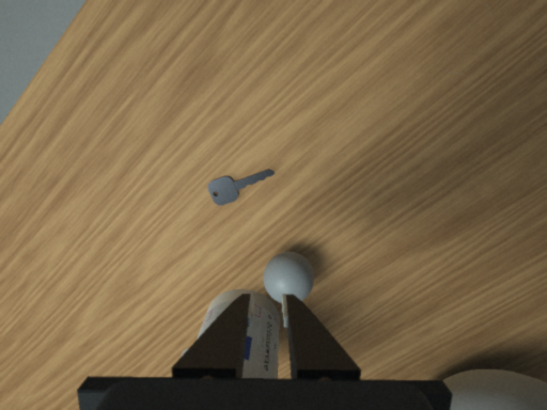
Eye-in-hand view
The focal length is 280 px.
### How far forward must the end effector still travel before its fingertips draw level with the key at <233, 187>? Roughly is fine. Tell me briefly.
8 centimeters from the fingertips.

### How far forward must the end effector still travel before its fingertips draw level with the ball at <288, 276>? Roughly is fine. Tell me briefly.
5 centimeters from the fingertips.

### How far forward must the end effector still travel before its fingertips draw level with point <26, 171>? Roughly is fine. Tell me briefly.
9 centimeters from the fingertips.

